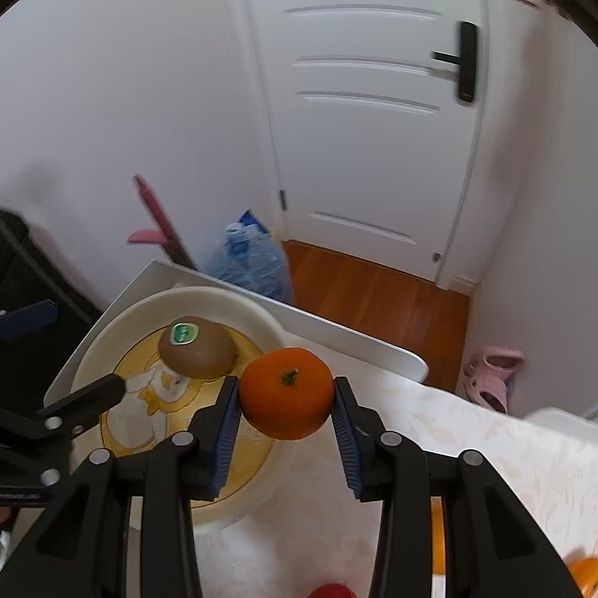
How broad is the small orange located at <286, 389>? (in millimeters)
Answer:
37 mm.
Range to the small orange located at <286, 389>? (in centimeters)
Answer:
10.1 cm.
